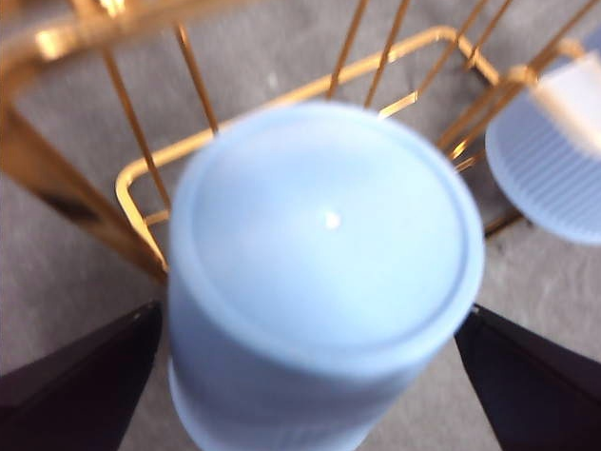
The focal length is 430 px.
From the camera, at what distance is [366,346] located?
69mm

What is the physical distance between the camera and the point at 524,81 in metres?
0.100

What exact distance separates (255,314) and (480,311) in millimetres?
75

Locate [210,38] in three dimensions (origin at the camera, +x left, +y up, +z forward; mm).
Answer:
(54, 113, 263)

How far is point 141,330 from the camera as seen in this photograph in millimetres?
109

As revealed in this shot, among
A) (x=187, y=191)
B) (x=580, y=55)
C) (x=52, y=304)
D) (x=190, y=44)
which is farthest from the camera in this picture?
(x=190, y=44)

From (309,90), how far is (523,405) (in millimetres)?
209

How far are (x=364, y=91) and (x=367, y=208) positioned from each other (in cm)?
20.0

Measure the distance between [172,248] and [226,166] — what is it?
17 millimetres

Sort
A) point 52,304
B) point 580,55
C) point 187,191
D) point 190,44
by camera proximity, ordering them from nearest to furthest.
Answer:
point 187,191 < point 580,55 < point 52,304 < point 190,44

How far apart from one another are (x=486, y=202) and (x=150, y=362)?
0.663 feet

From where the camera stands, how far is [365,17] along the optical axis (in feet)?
0.913

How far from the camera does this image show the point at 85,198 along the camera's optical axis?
0.352 ft

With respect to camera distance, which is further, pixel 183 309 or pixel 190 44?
pixel 190 44

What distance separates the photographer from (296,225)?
76mm

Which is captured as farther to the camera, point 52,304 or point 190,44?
point 190,44

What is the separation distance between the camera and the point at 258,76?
0.845ft

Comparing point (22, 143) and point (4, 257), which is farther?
point (4, 257)

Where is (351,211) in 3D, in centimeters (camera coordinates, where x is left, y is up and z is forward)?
(-0.9, 0.3, 7.8)

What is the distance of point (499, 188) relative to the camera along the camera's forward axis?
248 millimetres

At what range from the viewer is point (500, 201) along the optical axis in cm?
24.6

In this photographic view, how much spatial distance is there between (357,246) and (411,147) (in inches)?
0.93

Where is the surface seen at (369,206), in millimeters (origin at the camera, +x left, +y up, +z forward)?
(-13, 3, 79)
